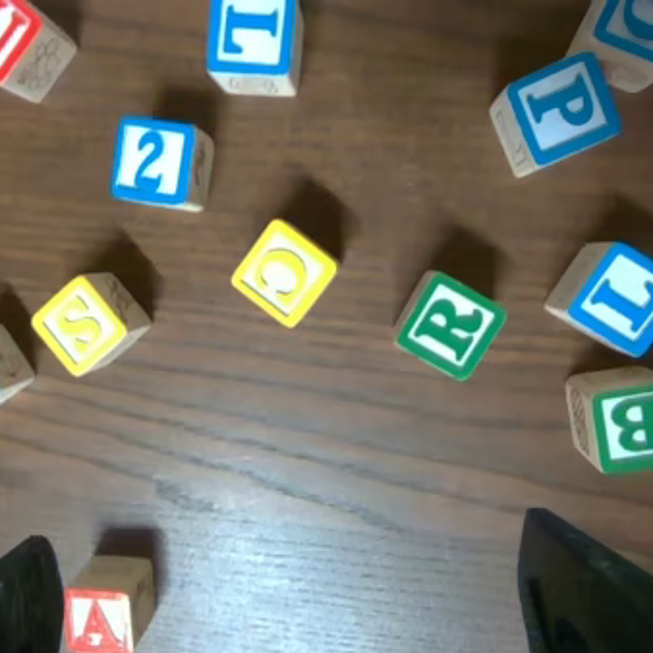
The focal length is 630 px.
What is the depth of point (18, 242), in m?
0.277
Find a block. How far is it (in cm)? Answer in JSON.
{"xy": [617, 298], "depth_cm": 21.4}
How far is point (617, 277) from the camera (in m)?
0.213
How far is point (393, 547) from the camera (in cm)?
26.9
